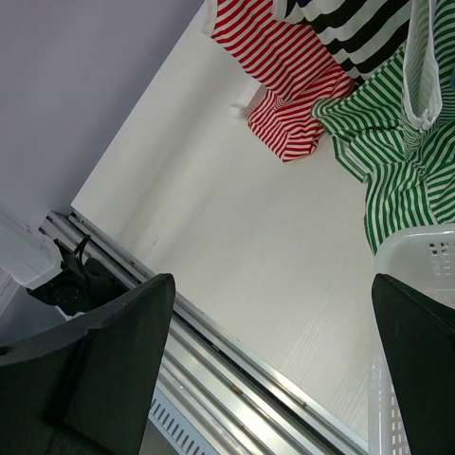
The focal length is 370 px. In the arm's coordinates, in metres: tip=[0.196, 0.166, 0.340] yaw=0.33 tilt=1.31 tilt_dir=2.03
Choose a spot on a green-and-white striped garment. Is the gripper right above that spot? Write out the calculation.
Green-and-white striped garment: at (429, 170)
Spot straight below the gripper: (399, 353)
Error right in the picture ≈ 0.069 m
Error up in the picture ≈ 0.207 m
Picture right, in the arm's axes = (cos(yaw), sin(yaw)) = (cos(0.33), sin(0.33)) = (0.946, 0.324)
Picture up, in the arm's axes = (-sin(yaw), cos(yaw)) = (-0.324, 0.946)
Move = error right × picture right + error up × picture up = 0.069 × (0.946, 0.324) + 0.207 × (-0.324, 0.946) = (-0.002, 0.218) m
New position = tip + move = (0.196, 0.166) + (-0.002, 0.218) = (0.194, 0.384) m
Distance to move = √((-0.002)² + 0.218²) = 0.218 m
Lined up (within 0.02 m)? 0.218 ≥ 0.02, so no
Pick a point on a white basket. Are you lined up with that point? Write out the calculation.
White basket: at (445, 260)
Spot straight below the gripper: (399, 353)
Error right in the picture ≈ 0.065 m
Error up in the picture ≈ 0.080 m
Picture right, in the arm's axes = (cos(yaw), sin(yaw)) = (cos(0.33), sin(0.33)) = (0.946, 0.324)
Picture up, in the arm's axes = (-sin(yaw), cos(yaw)) = (-0.324, 0.946)
Move = error right × picture right + error up × picture up = 0.065 × (0.946, 0.324) + 0.080 × (-0.324, 0.946) = (0.036, 0.097) m
New position = tip + move = (0.196, 0.166) + (0.036, 0.097) = (0.232, 0.263) m
Distance to move = √(0.036² + 0.097²) = 0.103 m
Lined up (within 0.02 m)? 0.103 ≥ 0.02, so no
